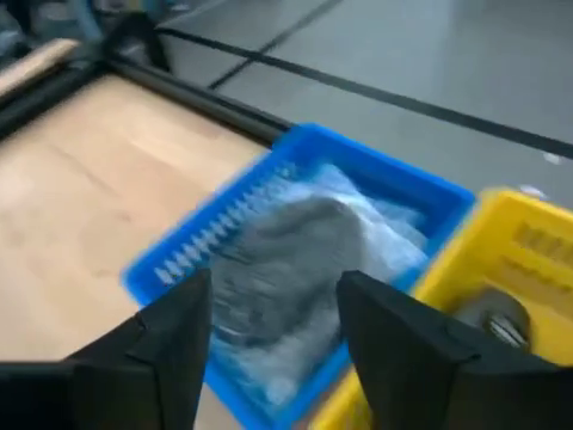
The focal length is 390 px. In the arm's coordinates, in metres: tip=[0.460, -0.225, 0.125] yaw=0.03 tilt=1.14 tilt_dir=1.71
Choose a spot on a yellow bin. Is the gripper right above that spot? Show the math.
Yellow bin: pixel (529, 250)
Where the gripper would land: (298, 364)
Offset right in the image ≈ 0.111 m
Offset up in the image ≈ 0.051 m
Image right, in the arm's axes = (cos(yaw), sin(yaw)) = (cos(0.03), sin(0.03)) = (1.000, 0.030)
Image up, in the arm's axes = (-sin(yaw), cos(yaw)) = (-0.030, 1.000)
Move = offset right × image right + offset up × image up = 0.111 × (1.000, 0.030) + 0.051 × (-0.030, 1.000) = (0.109, 0.054) m
Goal = tip + move = (0.460, -0.225) + (0.109, 0.054) = (0.569, -0.171) m
Length of the move = √(0.109² + 0.054²) = 0.122 m
Lined up (within 0.02 m)? 0.122 ≥ 0.02, so no
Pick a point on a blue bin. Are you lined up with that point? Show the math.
Blue bin: pixel (392, 180)
Where the gripper would land: (298, 364)
Offset right in the image ≈ 0.059 m
Offset up in the image ≈ 0.091 m
Image right, in the arm's axes = (cos(yaw), sin(yaw)) = (cos(0.03), sin(0.03)) = (1.000, 0.030)
Image up, in the arm's axes = (-sin(yaw), cos(yaw)) = (-0.030, 1.000)
Move = offset right × image right + offset up × image up = 0.059 × (1.000, 0.030) + 0.091 × (-0.030, 1.000) = (0.056, 0.093) m
Goal = tip + move = (0.460, -0.225) + (0.056, 0.093) = (0.516, -0.132) m
Length of the move = √(0.056² + 0.093²) = 0.109 m
Lined up (within 0.02 m)? 0.109 ≥ 0.02, so no
